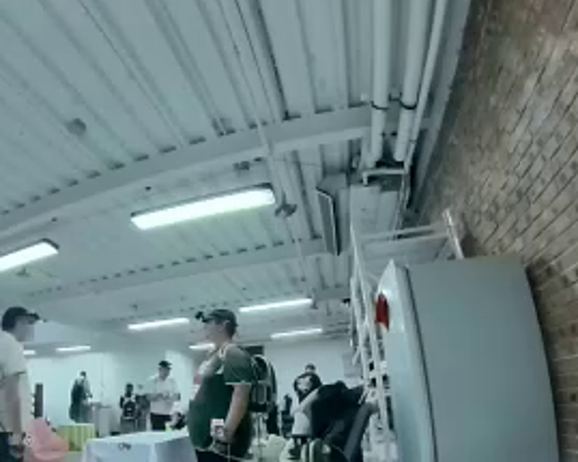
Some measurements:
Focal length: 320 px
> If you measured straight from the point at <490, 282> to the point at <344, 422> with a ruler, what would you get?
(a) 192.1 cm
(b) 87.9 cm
a
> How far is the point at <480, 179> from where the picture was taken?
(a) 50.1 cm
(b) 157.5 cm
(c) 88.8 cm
b
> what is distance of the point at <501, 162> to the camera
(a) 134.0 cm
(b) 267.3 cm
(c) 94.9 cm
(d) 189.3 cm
a
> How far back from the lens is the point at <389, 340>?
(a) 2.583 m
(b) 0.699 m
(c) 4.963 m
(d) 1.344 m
d
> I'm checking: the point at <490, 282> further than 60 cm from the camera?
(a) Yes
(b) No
a
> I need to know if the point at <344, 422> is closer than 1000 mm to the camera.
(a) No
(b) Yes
a
